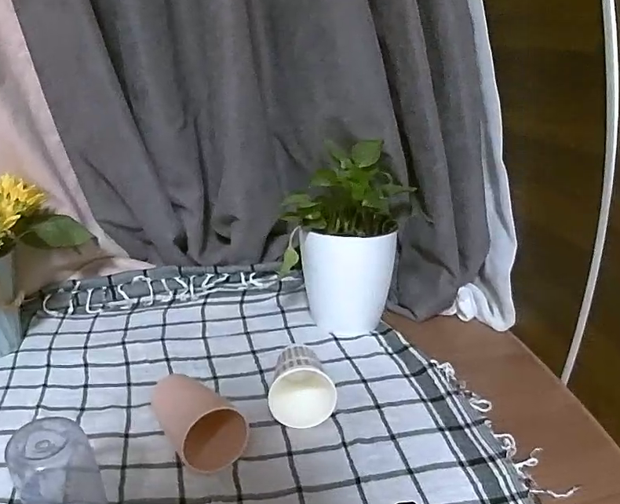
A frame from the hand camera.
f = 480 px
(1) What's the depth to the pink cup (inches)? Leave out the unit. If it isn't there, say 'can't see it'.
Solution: 17.8
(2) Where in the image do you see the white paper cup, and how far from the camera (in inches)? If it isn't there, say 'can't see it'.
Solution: x=300, y=386, 19.7 inches
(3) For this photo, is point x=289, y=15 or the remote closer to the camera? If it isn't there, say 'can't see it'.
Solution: can't see it
